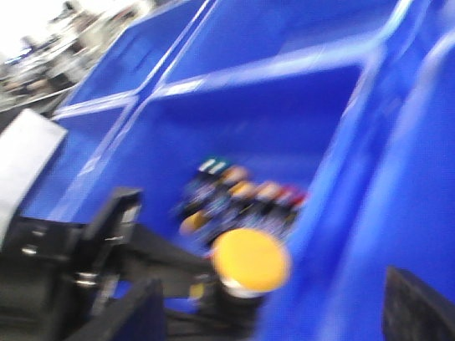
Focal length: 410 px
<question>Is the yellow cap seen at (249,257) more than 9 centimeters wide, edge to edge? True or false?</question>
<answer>false</answer>
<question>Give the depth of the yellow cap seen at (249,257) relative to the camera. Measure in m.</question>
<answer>0.197 meters</answer>
